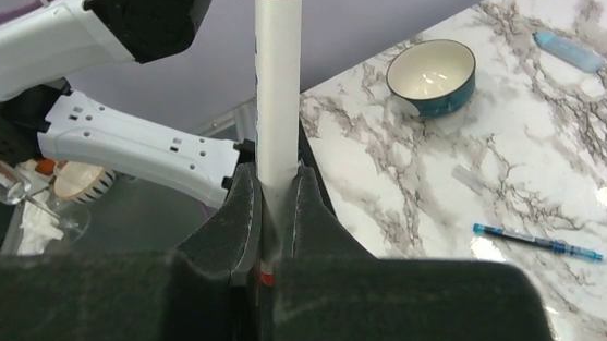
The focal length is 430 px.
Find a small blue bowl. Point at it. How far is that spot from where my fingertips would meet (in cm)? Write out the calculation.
Where the fingertips would meet: pixel (281, 177), depth ≈ 14.9 cm
Small blue bowl: pixel (431, 77), depth ≈ 59.0 cm
Forward = object depth − fingertip depth = 59.0 − 14.9 = 44.1 cm
Right of the fingertips ≈ 18.8 cm
Down from the fingertips ≈ -7.9 cm
Total distance = √(forward² + right² + down²) = √(44.1² + 18.8² + (-7.9)²) = 48.6 cm
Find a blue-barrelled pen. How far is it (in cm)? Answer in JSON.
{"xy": [556, 246], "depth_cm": 41.6}
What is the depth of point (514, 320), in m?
0.032
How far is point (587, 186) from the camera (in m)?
0.445
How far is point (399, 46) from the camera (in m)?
0.712
